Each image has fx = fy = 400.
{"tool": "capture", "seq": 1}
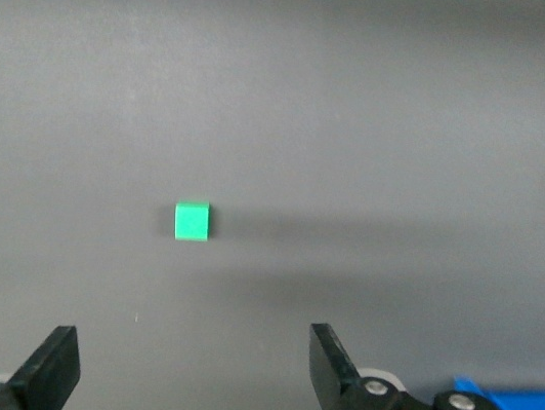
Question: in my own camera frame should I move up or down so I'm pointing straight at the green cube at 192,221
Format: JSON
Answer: {"estimate": "up"}

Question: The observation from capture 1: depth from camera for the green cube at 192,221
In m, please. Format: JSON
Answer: {"estimate_m": 0.444}

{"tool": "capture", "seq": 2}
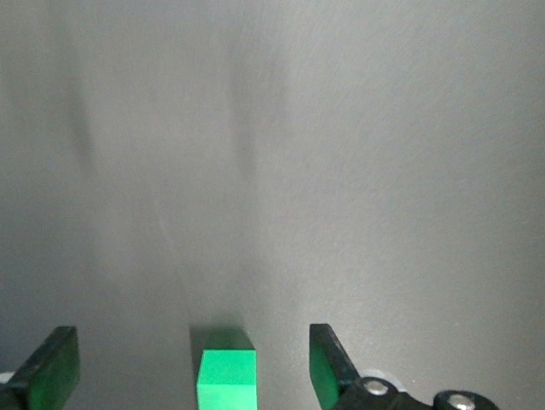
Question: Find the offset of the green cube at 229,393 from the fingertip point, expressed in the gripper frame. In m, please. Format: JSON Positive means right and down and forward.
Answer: {"right_m": 0.015, "down_m": 0.053, "forward_m": 0.058}

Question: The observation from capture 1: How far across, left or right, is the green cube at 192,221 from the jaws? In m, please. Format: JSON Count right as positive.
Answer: {"right_m": -0.022}

